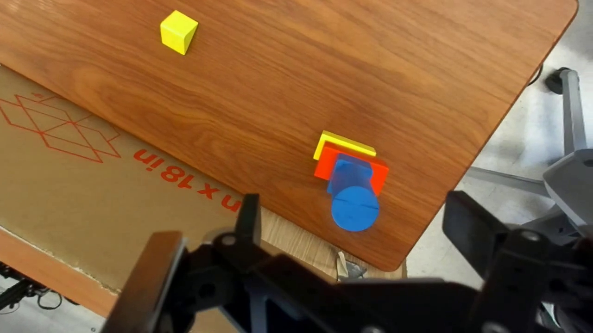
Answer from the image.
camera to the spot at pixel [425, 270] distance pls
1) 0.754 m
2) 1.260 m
2
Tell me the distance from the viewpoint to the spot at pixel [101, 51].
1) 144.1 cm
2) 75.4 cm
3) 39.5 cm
3
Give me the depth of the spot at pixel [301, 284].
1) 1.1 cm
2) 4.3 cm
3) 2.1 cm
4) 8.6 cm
4
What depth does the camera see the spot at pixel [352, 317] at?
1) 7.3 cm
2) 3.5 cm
1
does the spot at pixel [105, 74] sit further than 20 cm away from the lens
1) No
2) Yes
2
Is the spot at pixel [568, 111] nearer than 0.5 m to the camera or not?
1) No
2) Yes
1
